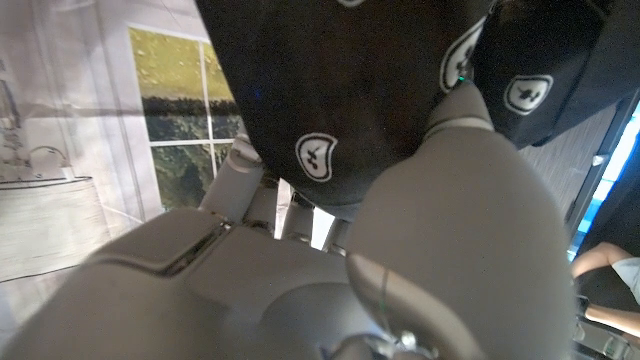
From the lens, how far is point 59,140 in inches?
9.95

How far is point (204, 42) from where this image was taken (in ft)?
1.003

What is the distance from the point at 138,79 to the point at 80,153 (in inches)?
4.15

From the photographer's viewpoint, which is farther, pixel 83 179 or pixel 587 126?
pixel 587 126

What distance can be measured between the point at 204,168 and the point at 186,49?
15.0cm

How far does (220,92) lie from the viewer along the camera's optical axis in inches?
13.07

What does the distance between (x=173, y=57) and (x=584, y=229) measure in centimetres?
215.8

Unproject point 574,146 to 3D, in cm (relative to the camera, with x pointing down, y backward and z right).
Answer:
(-22.8, -133.6, 150.4)

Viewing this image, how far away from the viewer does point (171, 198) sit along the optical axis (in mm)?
329

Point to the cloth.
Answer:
(349, 90)

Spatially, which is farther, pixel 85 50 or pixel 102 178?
pixel 102 178

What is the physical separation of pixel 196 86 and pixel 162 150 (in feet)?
0.313

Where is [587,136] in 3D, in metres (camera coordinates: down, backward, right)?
(-0.275, -1.297, 1.535)

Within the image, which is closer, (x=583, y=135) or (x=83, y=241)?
(x=83, y=241)

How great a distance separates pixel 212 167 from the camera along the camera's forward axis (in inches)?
13.66

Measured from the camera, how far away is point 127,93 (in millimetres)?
274

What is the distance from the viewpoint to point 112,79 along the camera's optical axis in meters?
0.263

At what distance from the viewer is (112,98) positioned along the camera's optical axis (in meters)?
0.267
